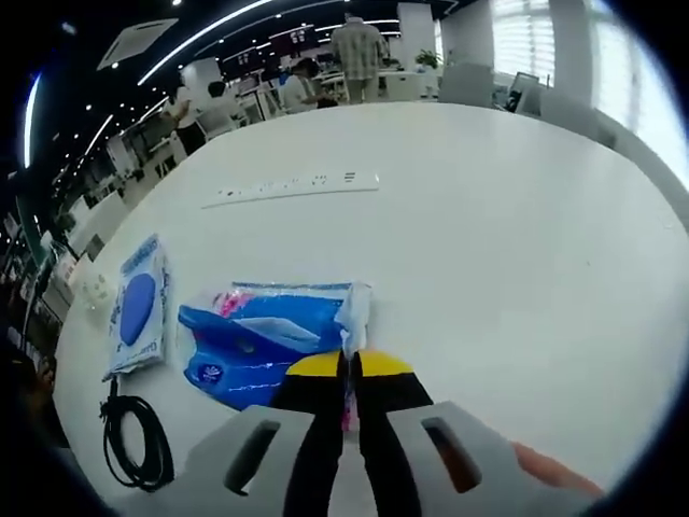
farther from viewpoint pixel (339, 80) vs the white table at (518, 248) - pixel (339, 80)
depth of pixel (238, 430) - 47 mm
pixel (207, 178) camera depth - 424 mm
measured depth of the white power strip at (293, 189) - 300 mm
